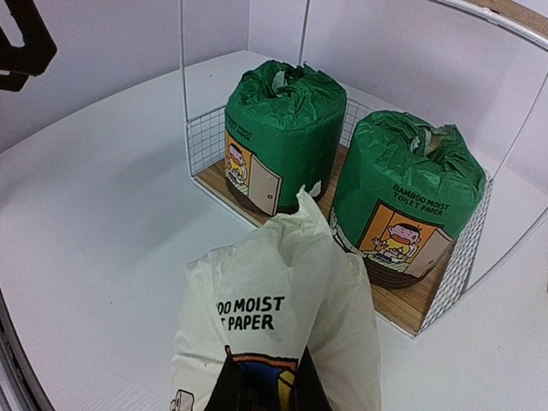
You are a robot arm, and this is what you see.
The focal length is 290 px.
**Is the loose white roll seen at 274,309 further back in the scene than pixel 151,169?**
no

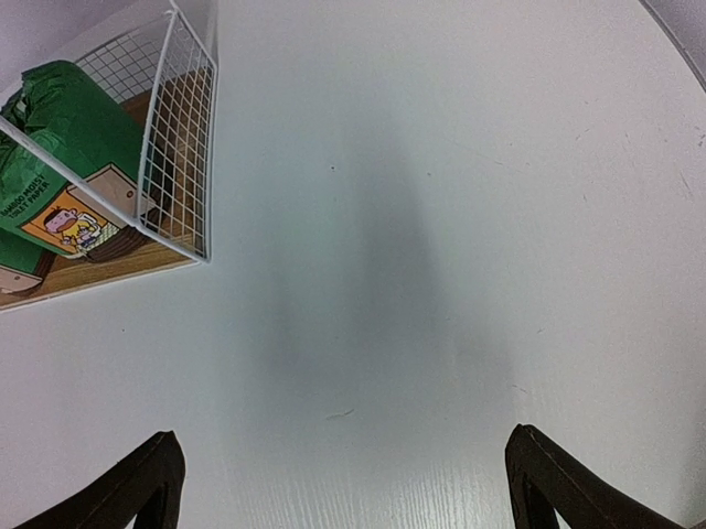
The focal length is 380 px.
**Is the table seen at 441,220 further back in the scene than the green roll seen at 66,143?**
yes

